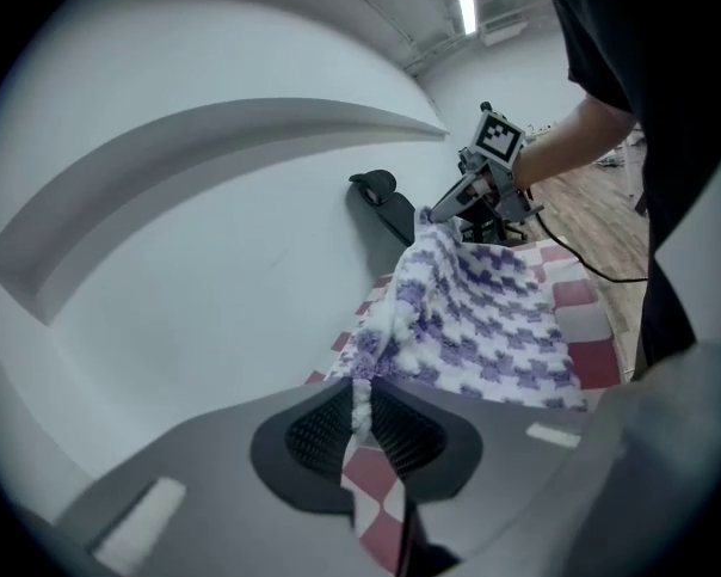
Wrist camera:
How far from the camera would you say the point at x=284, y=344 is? 47.3cm
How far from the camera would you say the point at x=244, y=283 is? 42.4cm
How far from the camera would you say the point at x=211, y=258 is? 37.4cm
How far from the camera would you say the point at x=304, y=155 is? 60.4cm
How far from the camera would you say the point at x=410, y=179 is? 121.7cm
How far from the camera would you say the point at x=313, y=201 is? 60.9cm
